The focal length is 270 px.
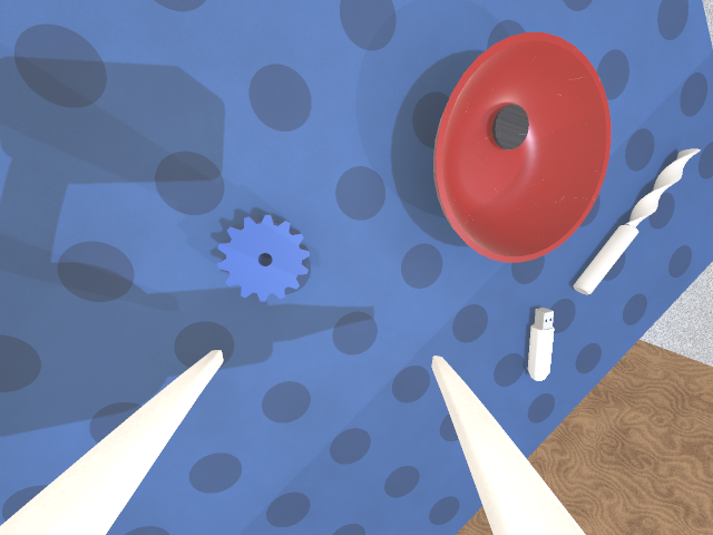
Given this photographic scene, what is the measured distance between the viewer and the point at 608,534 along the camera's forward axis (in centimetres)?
34.7

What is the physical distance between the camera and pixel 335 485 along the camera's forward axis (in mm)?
168

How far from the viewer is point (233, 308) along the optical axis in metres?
0.129

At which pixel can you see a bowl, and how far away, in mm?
[531,175], 151 mm

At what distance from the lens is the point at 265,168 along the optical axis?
4.70 inches

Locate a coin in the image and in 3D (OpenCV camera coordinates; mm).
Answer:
(510, 126), at (80, -73, 137)

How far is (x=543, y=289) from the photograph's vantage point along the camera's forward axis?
17.9cm

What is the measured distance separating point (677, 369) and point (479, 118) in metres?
0.563

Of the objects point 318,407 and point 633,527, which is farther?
point 633,527

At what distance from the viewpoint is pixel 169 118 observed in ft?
0.350

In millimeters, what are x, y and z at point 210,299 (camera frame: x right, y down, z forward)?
(-69, 15, 125)

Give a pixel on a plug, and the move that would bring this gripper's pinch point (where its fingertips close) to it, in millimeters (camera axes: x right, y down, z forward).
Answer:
(540,344), offset (134, 13, 65)

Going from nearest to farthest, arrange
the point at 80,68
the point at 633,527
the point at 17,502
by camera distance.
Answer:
the point at 80,68 → the point at 17,502 → the point at 633,527

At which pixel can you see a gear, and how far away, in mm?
(256, 244), 108 mm

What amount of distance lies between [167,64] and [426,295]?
0.158 metres

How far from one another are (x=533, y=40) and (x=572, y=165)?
0.066m

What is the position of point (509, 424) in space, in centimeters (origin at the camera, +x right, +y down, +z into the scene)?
(11.5, 11.7, 19.9)

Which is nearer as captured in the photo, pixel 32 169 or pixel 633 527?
pixel 32 169

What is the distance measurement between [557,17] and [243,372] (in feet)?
0.815

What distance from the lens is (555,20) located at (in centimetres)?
14.0

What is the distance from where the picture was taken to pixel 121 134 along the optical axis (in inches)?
4.08
